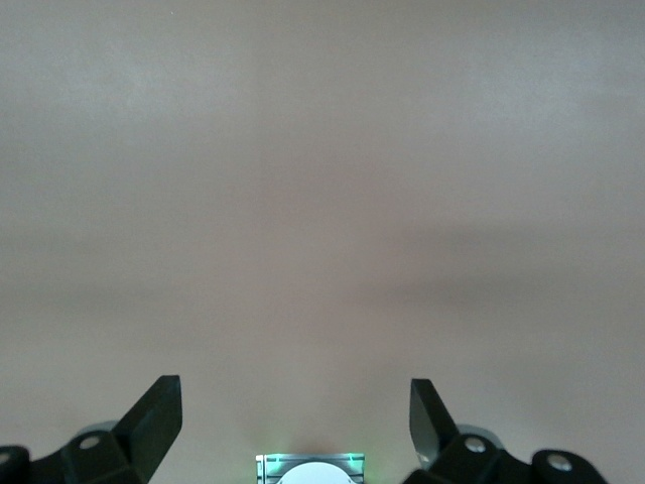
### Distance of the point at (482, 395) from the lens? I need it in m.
I'd estimate 0.686 metres.

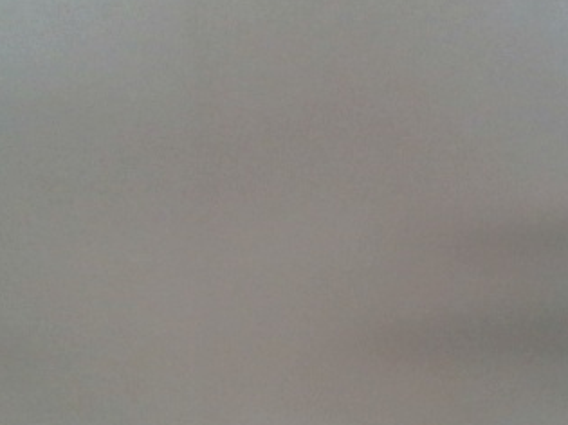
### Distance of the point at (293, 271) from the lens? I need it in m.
I'd estimate 0.604 metres.

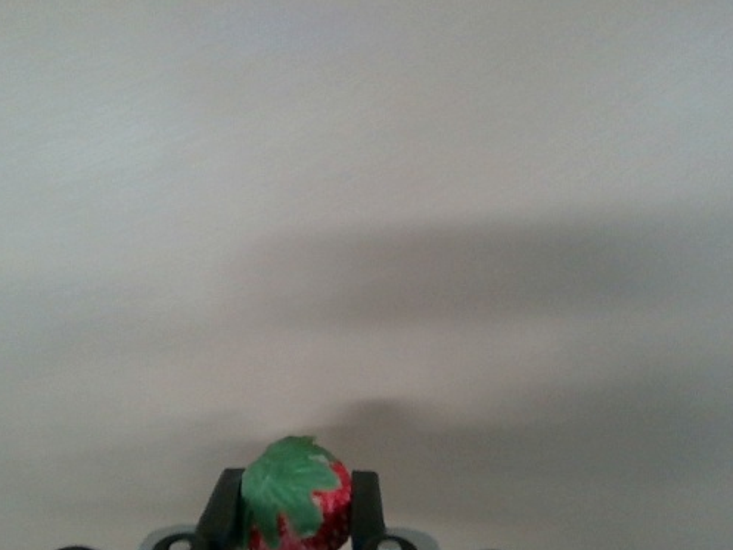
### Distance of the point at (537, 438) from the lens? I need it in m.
I'd estimate 0.195 metres.

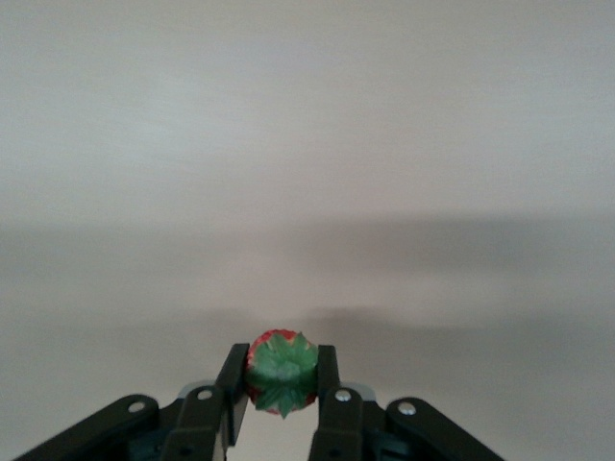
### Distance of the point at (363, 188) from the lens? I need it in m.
I'd estimate 0.200 metres.

